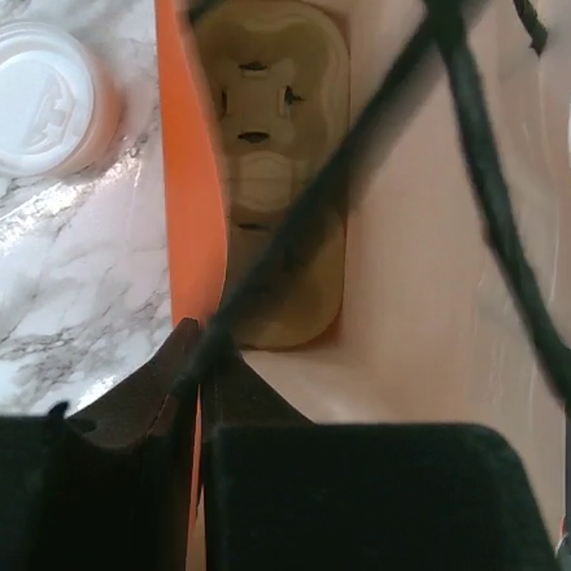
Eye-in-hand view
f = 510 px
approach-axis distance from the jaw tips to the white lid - 203 mm
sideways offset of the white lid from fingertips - left: 119 mm
